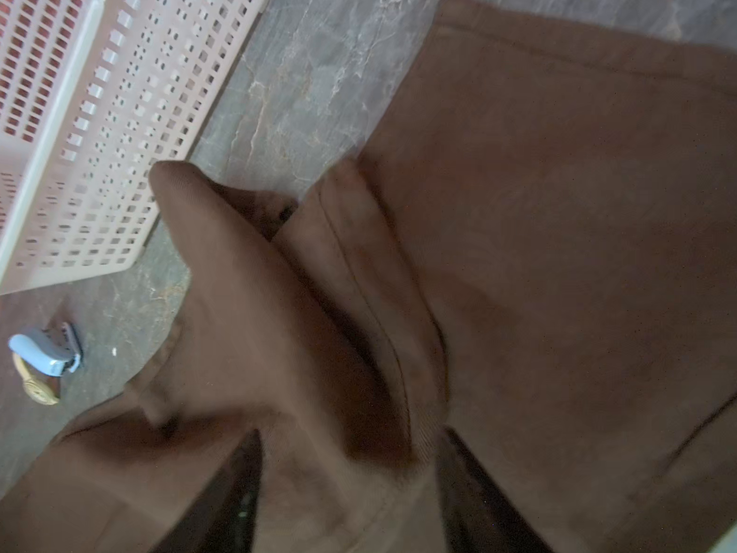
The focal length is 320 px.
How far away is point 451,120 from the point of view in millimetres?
174

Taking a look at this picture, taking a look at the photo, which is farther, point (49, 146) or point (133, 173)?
point (133, 173)

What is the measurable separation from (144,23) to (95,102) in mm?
51

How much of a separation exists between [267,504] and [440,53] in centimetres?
26.0

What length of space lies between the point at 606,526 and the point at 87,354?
1.415ft

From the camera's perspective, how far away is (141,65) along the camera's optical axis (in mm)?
183

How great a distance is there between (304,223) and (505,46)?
0.137 meters

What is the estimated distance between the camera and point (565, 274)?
5.61 inches

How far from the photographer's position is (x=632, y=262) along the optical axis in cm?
13.5

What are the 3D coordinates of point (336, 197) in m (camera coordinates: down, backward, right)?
(-0.042, -0.180, -0.019)

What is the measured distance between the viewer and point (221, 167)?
0.251 meters

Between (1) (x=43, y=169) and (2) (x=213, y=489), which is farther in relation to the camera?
(1) (x=43, y=169)

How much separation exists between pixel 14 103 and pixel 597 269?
0.508 m

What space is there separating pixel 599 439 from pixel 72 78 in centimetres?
29.4

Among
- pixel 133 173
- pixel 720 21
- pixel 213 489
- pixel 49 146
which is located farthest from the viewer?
pixel 133 173

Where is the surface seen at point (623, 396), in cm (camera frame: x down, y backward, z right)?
(4.4, -13.4, 10.0)

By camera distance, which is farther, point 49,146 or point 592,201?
point 49,146

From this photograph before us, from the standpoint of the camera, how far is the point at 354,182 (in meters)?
0.179

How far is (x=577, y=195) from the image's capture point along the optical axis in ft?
0.473

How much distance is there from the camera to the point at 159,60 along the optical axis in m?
0.192

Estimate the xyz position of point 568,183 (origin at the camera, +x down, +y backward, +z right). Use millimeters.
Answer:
(-38, -146, 87)

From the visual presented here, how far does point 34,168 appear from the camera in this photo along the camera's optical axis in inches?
6.47

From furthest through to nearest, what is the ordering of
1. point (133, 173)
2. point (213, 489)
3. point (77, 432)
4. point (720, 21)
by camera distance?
point (77, 432), point (133, 173), point (720, 21), point (213, 489)
